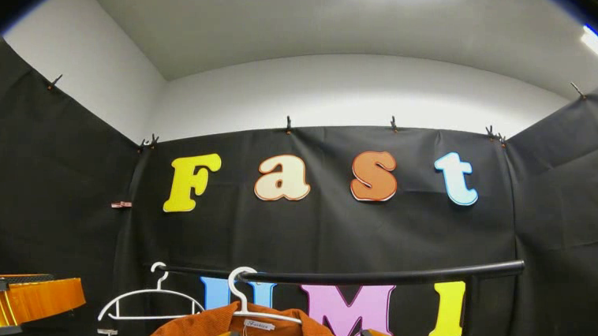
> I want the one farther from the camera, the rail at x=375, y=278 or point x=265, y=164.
point x=265, y=164
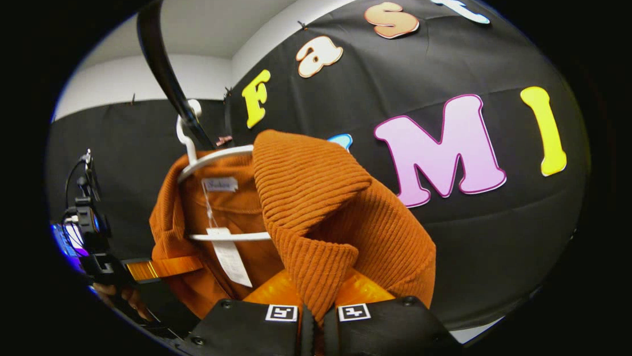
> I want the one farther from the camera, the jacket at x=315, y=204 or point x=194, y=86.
point x=194, y=86
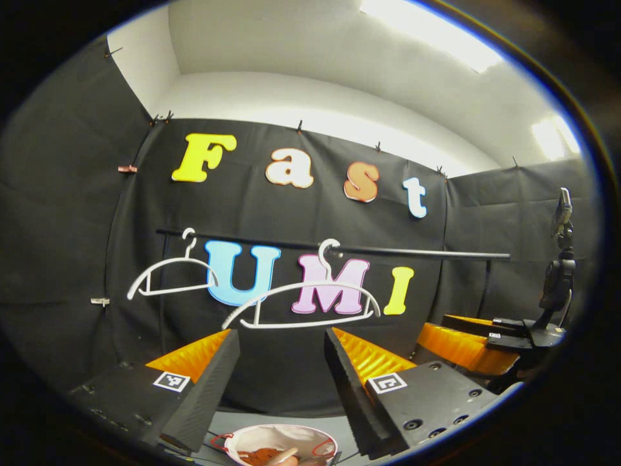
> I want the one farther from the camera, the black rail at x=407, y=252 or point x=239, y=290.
point x=239, y=290
